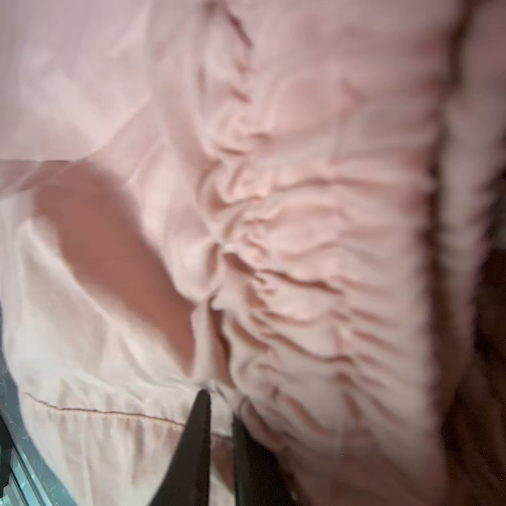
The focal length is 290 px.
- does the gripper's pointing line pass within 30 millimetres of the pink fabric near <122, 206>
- No.
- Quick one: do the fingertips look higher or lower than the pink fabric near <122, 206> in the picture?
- Lower.
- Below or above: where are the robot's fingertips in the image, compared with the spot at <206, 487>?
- Above.
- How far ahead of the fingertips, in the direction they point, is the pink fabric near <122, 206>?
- 3.8 centimetres.
